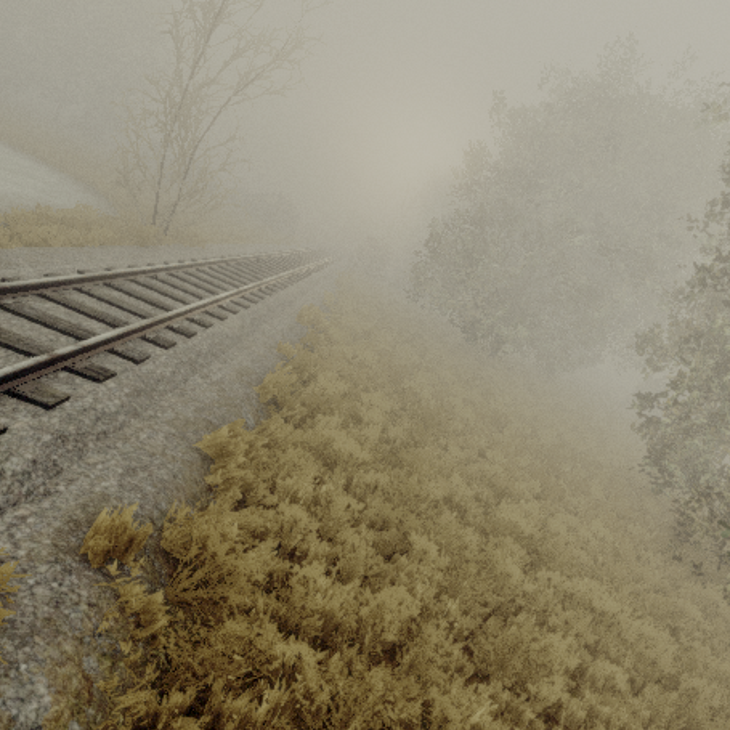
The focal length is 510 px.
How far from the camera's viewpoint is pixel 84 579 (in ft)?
12.6

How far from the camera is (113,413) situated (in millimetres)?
6018

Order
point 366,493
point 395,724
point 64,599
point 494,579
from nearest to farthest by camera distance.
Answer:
point 64,599 → point 395,724 → point 494,579 → point 366,493

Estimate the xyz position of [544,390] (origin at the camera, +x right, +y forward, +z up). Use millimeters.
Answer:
(8967, 24709, -1314)

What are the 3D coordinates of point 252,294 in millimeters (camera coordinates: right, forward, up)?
(-3116, 15051, 1958)

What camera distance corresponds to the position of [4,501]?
165 inches

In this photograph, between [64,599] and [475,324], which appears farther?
[475,324]

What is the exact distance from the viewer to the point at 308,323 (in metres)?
15.1

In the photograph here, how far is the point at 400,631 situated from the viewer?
539 cm

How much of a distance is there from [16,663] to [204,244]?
59.9ft

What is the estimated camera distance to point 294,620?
4.70 meters

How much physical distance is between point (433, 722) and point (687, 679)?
3.98 meters

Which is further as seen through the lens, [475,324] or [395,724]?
[475,324]

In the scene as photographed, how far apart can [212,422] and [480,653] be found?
4341 millimetres

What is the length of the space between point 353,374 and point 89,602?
9197 millimetres

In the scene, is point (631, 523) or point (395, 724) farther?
point (631, 523)

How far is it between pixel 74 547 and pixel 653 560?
33.1 feet

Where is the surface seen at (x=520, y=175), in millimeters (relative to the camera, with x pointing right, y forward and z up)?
(6701, 21820, 7988)

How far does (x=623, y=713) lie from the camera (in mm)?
4934

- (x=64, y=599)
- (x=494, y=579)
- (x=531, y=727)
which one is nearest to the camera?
(x=64, y=599)

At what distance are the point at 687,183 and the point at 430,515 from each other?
2257 cm

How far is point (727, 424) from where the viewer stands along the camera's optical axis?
11.1 meters

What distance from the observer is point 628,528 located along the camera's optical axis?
10365mm
